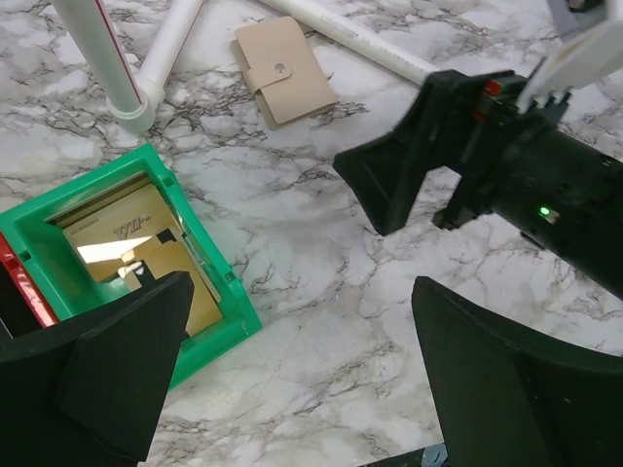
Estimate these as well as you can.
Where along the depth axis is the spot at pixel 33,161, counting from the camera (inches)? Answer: 13.7 in.
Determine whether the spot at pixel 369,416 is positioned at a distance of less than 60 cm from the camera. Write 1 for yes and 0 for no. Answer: 1
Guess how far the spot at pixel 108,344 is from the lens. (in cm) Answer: 9.1 cm.
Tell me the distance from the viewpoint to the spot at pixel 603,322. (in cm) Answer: 48.0 cm.
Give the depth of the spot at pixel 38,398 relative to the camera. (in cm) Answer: 6.8 cm.
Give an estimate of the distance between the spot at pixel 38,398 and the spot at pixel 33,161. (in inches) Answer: 14.3 in.
